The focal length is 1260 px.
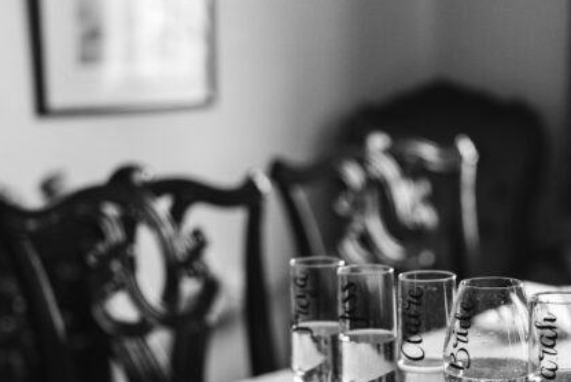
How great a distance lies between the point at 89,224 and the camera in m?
1.73

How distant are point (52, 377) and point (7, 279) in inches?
52.0

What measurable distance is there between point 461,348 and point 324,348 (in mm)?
221

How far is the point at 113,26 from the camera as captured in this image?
11.3 feet

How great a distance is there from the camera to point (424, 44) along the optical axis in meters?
4.30

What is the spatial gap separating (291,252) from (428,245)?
1.59 m

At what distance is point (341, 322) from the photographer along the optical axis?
3.79ft

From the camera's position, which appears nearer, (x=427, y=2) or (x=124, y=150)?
(x=124, y=150)

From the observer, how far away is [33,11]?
10.8 feet

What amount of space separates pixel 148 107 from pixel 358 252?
1530mm

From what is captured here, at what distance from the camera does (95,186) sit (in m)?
1.76

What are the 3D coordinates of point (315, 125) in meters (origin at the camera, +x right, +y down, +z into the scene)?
(0.09, -0.20, 3.99)

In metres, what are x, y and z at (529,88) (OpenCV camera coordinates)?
(0.78, -0.33, 4.02)

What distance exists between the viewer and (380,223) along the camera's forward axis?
221cm

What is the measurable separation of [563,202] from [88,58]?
1.49 meters

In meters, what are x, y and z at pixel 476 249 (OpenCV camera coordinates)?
(0.59, 0.18, 3.84)

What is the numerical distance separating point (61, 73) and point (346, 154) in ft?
4.49

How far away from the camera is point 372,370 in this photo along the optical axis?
1.11 meters

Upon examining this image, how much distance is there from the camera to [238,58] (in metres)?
3.77
